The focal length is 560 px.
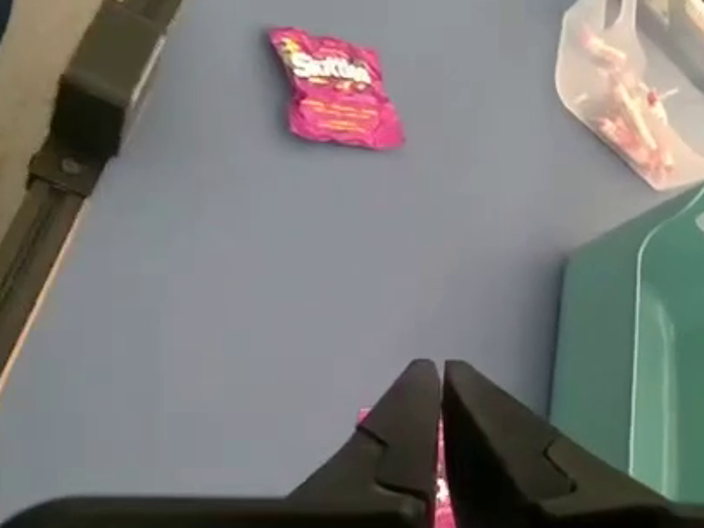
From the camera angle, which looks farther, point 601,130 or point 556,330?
point 601,130

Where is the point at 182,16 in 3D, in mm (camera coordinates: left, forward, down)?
(86, 297, -127)

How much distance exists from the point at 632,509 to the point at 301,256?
263mm

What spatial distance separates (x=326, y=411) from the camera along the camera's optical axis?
28.0 cm

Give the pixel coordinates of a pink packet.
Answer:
[439,485]

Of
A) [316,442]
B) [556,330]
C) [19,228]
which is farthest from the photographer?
[556,330]

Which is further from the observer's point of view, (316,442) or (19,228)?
(316,442)

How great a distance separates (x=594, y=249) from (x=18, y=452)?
1.168 ft

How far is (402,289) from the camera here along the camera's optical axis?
0.329 m

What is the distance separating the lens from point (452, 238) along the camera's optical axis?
0.362 metres

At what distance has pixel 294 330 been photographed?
0.931 feet

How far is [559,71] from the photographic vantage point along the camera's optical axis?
1.586 ft

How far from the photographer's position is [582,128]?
48.8cm

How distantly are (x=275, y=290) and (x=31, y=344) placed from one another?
106mm

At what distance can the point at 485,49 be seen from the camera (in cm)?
43.6

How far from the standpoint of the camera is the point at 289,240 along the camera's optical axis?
0.971 feet

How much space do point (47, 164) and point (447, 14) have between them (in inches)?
11.92

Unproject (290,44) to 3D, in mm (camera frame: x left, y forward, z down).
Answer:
(33, 317, -122)
